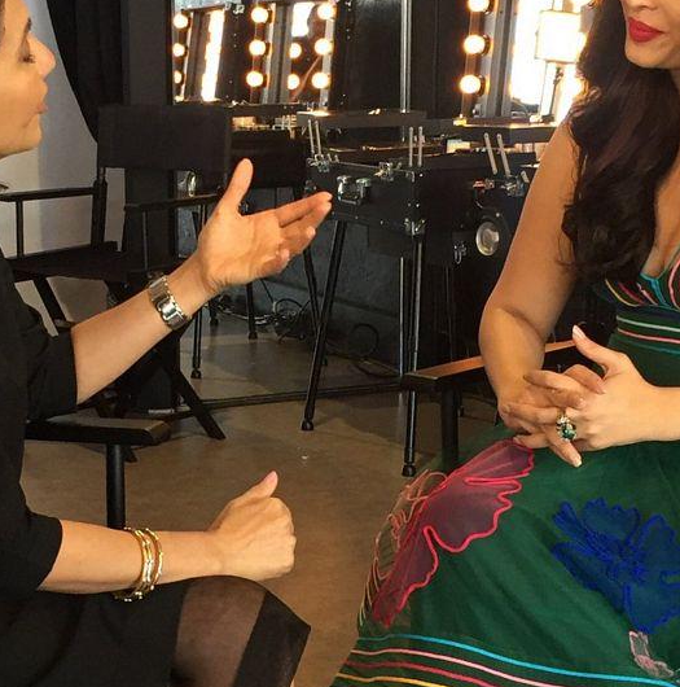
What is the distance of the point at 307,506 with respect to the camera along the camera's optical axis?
12.6 feet

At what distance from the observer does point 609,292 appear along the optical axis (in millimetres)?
2066

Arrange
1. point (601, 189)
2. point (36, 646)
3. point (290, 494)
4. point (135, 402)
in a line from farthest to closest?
point (135, 402), point (290, 494), point (601, 189), point (36, 646)

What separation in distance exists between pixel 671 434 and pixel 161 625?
2.16 feet

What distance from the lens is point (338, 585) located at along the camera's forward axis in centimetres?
325

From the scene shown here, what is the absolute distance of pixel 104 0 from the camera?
4.94 m

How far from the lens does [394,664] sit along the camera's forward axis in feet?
5.67

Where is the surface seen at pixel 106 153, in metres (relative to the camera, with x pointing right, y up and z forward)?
(-0.72, 0.59, 4.68)

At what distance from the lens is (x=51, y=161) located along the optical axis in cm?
539

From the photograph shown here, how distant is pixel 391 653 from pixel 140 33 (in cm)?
335

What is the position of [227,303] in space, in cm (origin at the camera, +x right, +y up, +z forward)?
(-49, 17, 660)

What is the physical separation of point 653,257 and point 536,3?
2.84 metres

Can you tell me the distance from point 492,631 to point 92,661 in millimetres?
479

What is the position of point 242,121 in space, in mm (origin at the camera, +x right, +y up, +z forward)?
(-347, 791, 5395)

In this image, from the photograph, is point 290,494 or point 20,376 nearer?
point 20,376

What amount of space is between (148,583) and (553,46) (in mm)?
3297

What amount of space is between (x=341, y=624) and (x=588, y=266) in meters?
1.25

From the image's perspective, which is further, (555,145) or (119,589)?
(555,145)

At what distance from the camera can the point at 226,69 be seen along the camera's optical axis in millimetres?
5839

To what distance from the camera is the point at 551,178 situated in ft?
7.02

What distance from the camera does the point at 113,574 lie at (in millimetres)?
1476

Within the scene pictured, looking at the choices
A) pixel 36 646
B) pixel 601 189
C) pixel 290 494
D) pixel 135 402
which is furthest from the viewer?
pixel 135 402

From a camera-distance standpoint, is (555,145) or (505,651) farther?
(555,145)
